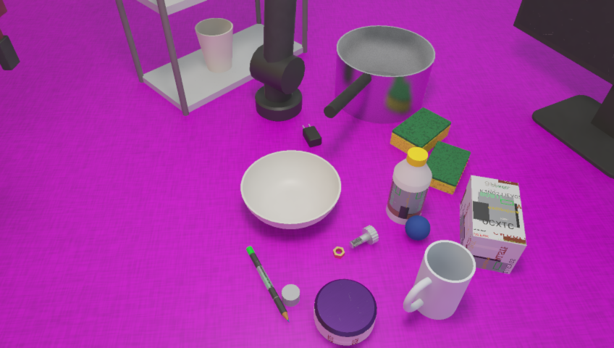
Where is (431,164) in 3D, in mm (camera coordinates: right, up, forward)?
(223, 16, 811)

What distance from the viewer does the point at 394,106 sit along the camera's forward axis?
90.3 centimetres

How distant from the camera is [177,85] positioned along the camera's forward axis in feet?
2.926

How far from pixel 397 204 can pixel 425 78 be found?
30.5 cm

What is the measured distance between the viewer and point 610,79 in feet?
2.798

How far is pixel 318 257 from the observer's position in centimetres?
70.3

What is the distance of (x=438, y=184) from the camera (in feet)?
2.611

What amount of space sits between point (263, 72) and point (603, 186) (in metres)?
0.660

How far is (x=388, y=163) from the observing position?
852 millimetres

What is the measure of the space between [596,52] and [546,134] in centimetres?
17.4

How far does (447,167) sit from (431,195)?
0.060m

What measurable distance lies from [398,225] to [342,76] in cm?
33.6

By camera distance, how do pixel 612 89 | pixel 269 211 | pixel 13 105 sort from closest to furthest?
pixel 269 211, pixel 612 89, pixel 13 105

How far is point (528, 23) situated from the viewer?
3.192 ft

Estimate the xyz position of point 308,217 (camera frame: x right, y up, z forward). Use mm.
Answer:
(2, -73, 751)

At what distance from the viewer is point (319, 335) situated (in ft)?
2.017

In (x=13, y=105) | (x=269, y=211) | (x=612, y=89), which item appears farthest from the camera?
(x=13, y=105)

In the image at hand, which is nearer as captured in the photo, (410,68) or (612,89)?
(612,89)

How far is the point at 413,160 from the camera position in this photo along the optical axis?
0.668m

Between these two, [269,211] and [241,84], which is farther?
[241,84]

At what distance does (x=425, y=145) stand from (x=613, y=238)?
0.338m

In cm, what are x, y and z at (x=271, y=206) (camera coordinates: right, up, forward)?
(-6.0, -5.6, 76.8)

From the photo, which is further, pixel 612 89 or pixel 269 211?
pixel 612 89
